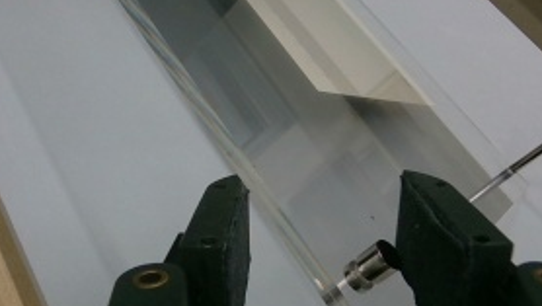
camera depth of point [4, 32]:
19 cm.
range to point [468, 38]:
38 cm.
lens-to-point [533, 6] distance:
131 cm.
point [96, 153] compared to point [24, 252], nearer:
Point [24, 252].
